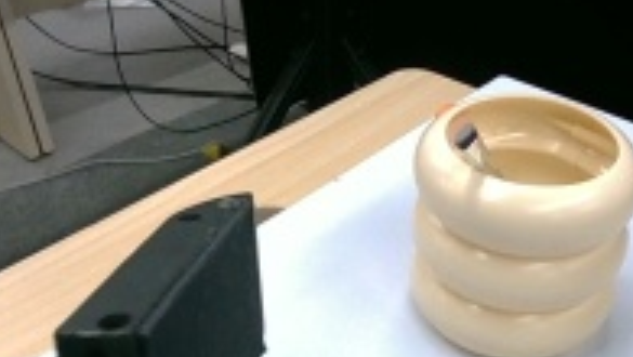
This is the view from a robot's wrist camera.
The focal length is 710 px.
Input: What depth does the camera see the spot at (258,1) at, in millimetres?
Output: 1417 millimetres
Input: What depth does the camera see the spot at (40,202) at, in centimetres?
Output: 159.3 centimetres
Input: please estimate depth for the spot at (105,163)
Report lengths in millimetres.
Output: 1702 millimetres
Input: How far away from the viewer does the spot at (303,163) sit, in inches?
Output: 20.3 inches
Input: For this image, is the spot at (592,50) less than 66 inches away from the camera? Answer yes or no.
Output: yes
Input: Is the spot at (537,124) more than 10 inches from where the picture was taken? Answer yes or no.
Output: yes
